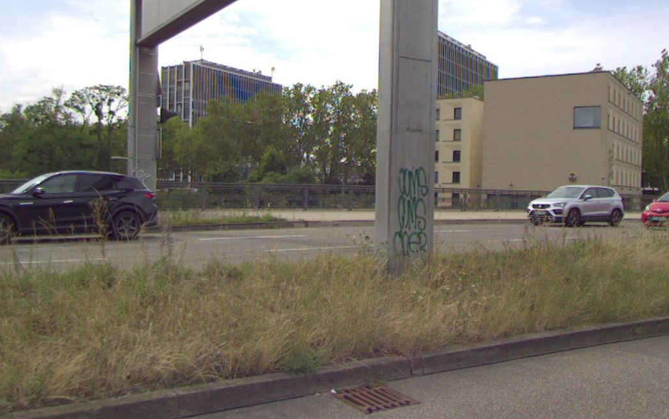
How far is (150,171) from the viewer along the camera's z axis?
18.8m

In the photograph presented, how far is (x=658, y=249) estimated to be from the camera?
10801 millimetres

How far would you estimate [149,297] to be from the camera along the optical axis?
6024 millimetres

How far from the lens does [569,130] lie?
6721 cm

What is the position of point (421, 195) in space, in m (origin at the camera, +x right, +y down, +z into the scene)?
(1.15, -0.18, 8.55)

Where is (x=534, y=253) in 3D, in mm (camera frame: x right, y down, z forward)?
(2908, 604, 9419)

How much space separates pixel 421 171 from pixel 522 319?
2678 mm

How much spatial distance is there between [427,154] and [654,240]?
6157 mm

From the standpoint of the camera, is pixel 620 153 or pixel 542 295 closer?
pixel 542 295

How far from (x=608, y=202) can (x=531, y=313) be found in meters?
21.0

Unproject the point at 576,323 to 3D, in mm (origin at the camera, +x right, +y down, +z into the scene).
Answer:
(2514, 1139, 6764)

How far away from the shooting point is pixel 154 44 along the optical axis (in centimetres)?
1876

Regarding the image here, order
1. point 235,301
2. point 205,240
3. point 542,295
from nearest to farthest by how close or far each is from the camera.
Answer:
1. point 235,301
2. point 542,295
3. point 205,240

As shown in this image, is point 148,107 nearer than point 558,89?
Yes

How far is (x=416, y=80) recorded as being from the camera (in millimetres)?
8370

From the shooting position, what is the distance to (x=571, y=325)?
6.67 metres

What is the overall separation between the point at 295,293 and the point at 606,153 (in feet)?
221

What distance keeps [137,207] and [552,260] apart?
9895mm

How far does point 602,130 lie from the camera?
6585 centimetres

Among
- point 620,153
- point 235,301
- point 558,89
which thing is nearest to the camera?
point 235,301

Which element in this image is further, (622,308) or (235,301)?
(622,308)

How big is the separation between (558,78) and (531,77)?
2.84 metres

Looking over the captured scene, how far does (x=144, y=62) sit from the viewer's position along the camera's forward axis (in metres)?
18.6
